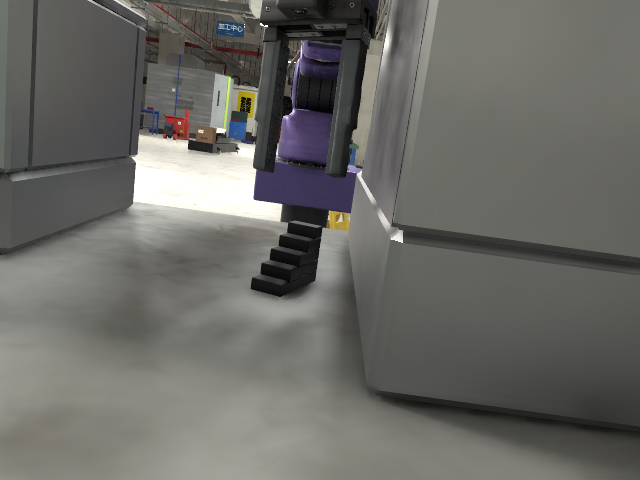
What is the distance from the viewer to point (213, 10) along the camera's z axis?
13.430 meters

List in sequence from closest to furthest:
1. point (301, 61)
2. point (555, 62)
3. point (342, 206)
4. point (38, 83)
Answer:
1. point (555, 62)
2. point (38, 83)
3. point (301, 61)
4. point (342, 206)

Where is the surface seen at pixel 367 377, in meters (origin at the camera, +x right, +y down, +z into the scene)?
(0.022, 0.065, 0.263)

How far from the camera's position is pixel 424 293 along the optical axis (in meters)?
0.249

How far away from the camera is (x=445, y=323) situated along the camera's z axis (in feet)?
0.823

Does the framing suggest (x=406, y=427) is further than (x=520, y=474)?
Yes

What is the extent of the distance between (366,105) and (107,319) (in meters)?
8.855

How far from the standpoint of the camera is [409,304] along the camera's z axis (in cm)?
25.0

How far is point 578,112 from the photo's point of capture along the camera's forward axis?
0.762 feet

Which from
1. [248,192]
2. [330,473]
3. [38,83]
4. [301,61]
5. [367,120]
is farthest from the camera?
[367,120]

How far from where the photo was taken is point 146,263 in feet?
1.414

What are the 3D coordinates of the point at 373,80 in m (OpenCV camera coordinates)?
(0.840, -2.505, 8.776)

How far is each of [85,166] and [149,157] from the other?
10.940 metres

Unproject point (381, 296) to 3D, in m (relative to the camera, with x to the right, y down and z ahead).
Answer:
(0.028, 0.026, 0.254)

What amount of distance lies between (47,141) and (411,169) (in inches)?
12.56

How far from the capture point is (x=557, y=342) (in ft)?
0.825

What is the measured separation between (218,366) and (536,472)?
14.7 cm

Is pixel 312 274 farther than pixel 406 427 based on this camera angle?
Yes

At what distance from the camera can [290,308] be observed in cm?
37.2

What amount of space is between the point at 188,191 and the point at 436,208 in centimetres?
697.5

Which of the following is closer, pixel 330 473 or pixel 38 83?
pixel 330 473

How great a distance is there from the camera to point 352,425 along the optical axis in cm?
23.3

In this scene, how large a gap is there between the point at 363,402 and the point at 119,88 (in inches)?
17.21
